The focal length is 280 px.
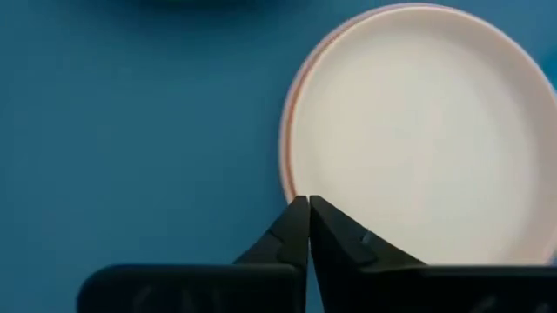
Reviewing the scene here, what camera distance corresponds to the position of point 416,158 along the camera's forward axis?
0.606 ft

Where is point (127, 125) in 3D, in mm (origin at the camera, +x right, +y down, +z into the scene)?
(-94, -21, 175)

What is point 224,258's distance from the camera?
0.557ft

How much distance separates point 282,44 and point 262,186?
97 mm

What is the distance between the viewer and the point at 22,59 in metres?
0.173

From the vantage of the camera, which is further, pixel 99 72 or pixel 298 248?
pixel 99 72

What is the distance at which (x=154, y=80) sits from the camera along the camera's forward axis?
0.593 ft

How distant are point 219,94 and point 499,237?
0.206 m

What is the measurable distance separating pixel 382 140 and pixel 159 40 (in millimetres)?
159

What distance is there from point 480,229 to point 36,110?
0.289 metres

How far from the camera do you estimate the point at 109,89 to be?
0.177m

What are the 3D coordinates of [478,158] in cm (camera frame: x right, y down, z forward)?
(13.4, -0.1, 18.9)

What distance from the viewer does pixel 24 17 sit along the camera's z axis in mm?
177

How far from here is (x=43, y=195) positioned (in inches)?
6.46

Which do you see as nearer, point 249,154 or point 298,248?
point 298,248

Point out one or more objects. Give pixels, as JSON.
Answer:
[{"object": "pink round plate", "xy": [287, 138]}]

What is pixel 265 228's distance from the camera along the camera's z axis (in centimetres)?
17.4
